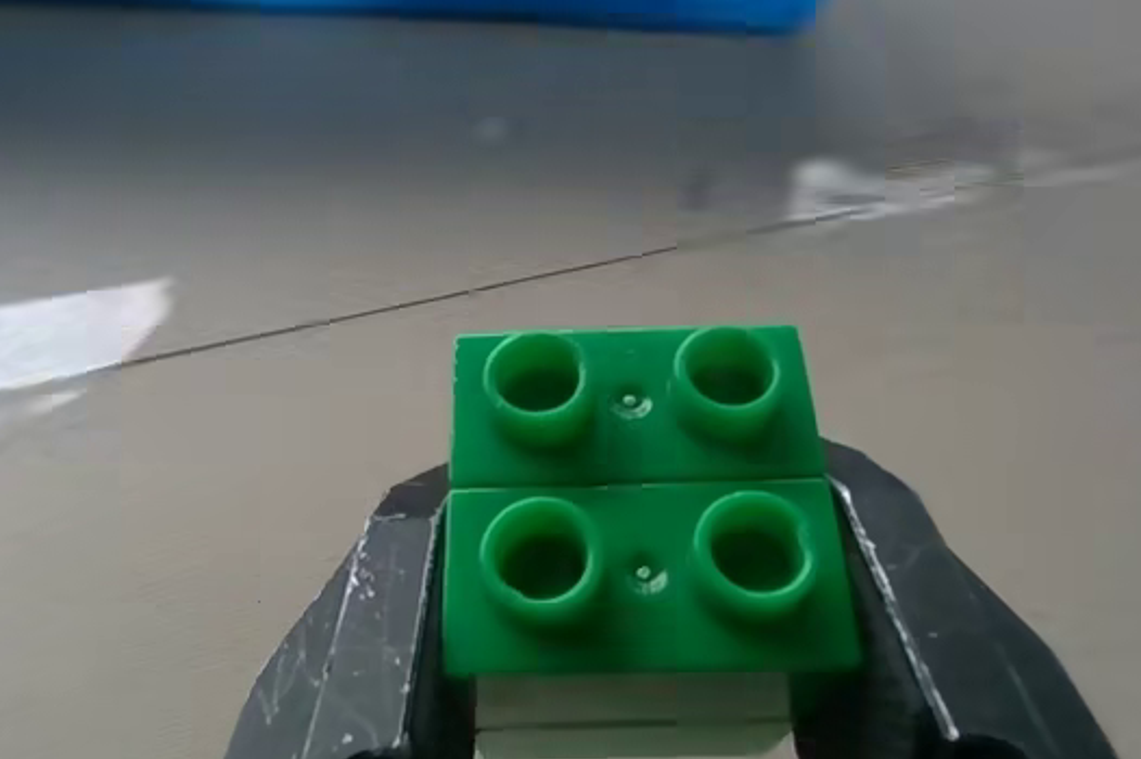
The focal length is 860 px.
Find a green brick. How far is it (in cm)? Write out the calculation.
Pixel: (627, 406)
Edges: (454, 411), (810, 401)
Apparent span = √((810 - 454)² + (411 - 401)²) = 356 px
Actual span ≈ 3.2 cm
Depth = focal length × actual span / apparent span = 860 × 3.2 / 356 = 7.7 cm
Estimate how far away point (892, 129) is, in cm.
23.0
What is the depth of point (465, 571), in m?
0.07
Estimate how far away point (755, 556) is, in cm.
7.1
